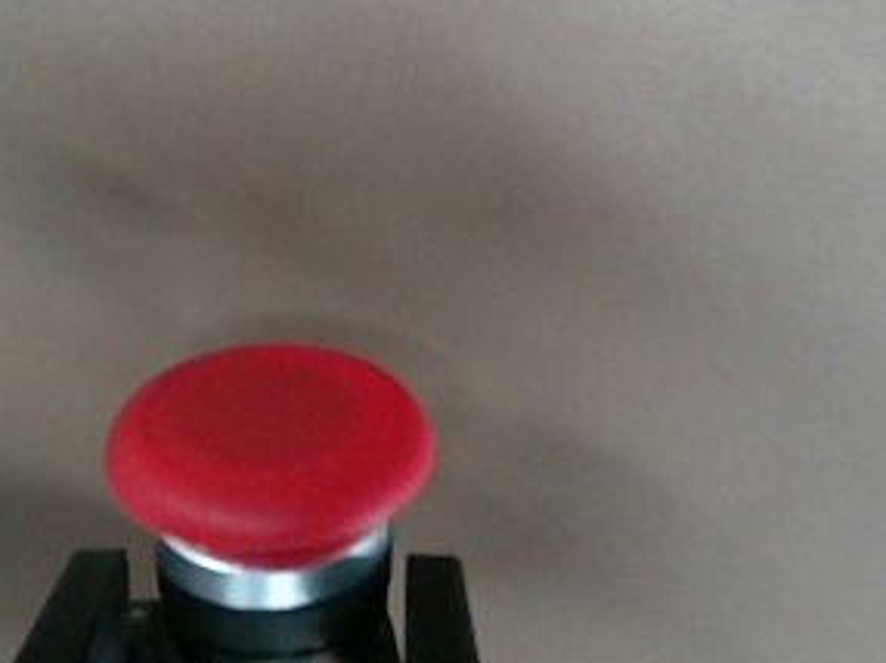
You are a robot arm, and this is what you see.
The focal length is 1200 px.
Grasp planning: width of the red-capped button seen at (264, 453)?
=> Around 3.9 centimeters across.
